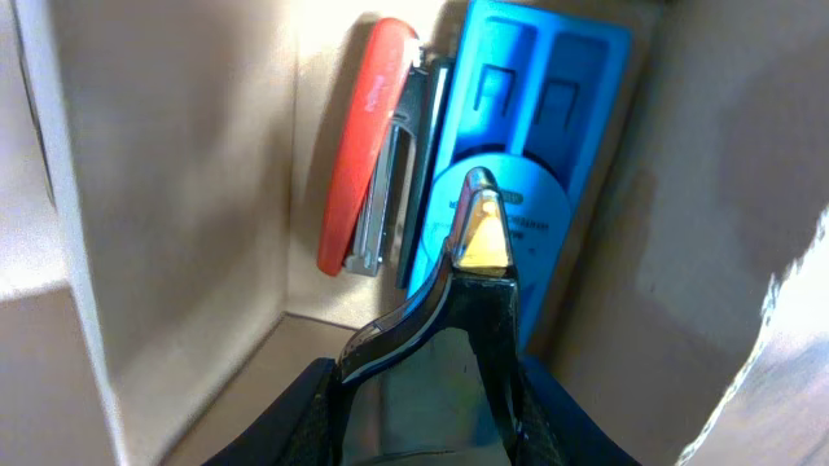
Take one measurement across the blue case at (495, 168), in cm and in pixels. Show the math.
True size ≈ 5.2 cm
Endpoints: (437, 154), (582, 190)
Size in pixels = √((582 - 437)² + (190 - 154)²) = 149 px
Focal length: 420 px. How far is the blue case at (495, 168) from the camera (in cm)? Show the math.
Depth = focal length · true size / size in pixels = 420 · 5.2 / 149 = 14.7 cm
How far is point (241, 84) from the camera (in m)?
0.13
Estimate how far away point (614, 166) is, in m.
0.16
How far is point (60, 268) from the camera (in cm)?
20.3
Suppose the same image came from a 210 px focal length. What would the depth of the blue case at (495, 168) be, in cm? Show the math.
Depth = focal length · true size / size in pixels = 210 · 5.2 / 149 = 7.3 cm
